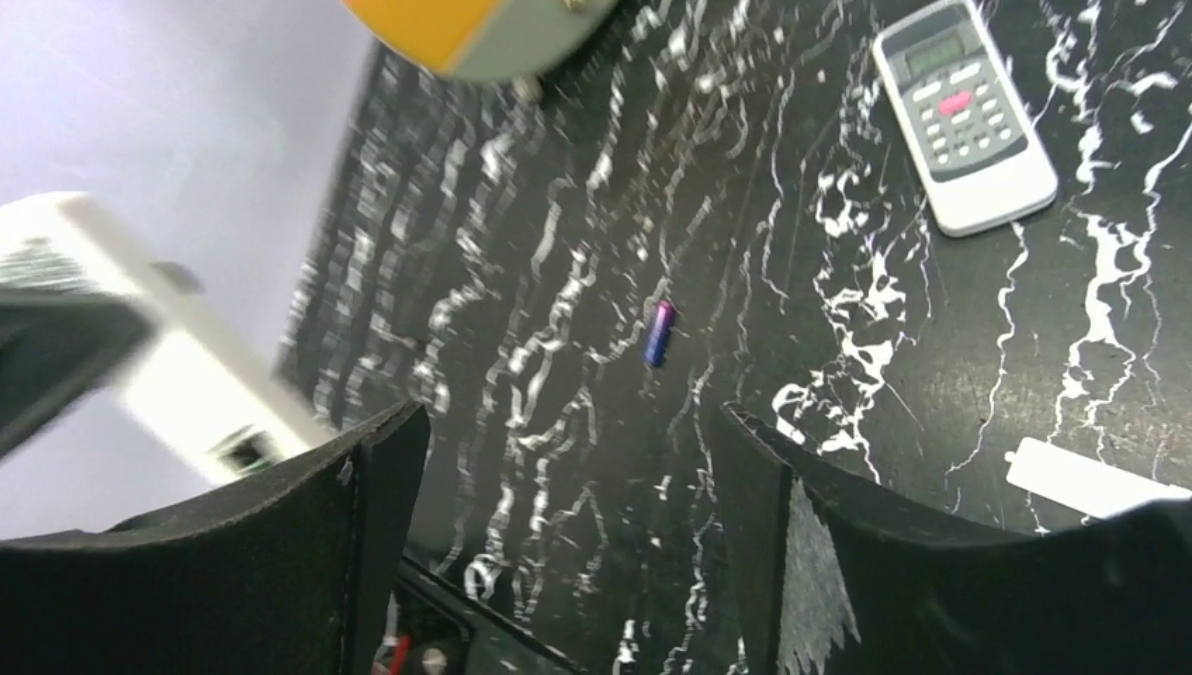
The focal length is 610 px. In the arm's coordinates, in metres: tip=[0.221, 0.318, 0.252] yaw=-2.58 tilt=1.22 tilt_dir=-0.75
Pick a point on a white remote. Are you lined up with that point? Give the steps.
White remote: at (983, 162)
Going straight down, the gripper lands at: (827, 465)
Offset right in the picture ≈ 0.099 m
Offset up in the picture ≈ 0.148 m
Picture right, in the arm's axes = (cos(yaw), sin(yaw)) = (cos(-2.58), sin(-2.58)) = (-0.846, -0.533)
Picture up, in the arm's axes = (-sin(yaw), cos(yaw)) = (0.533, -0.846)
Move = offset right · picture right + offset up · picture up = 0.099 · (-0.846, -0.533) + 0.148 · (0.533, -0.846) = (-0.005, -0.178) m
Target = tip + move = (0.221, 0.318) + (-0.005, -0.178) = (0.216, 0.140) m
Length of the move = √((-0.005)² + (-0.178)²) = 0.178 m
Lined up (within 0.02 m)? 0.178 ≥ 0.02, so no
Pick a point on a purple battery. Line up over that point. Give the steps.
Purple battery: at (664, 312)
Going straight down, the gripper lands at: (827, 465)
Offset right in the picture ≈ -0.093 m
Offset up in the picture ≈ 0.105 m
Picture right, in the arm's axes = (cos(yaw), sin(yaw)) = (cos(-2.58), sin(-2.58)) = (-0.846, -0.533)
Picture up, in the arm's axes = (-sin(yaw), cos(yaw)) = (0.533, -0.846)
Move = offset right · picture right + offset up · picture up = -0.093 · (-0.846, -0.533) + 0.105 · (0.533, -0.846) = (0.135, -0.039) m
Target = tip + move = (0.221, 0.318) + (0.135, -0.039) = (0.356, 0.279) m
Length of the move = √(0.135² + (-0.039)²) = 0.141 m
Lined up already (within 0.02 m)? 0.141 ≥ 0.02, so no
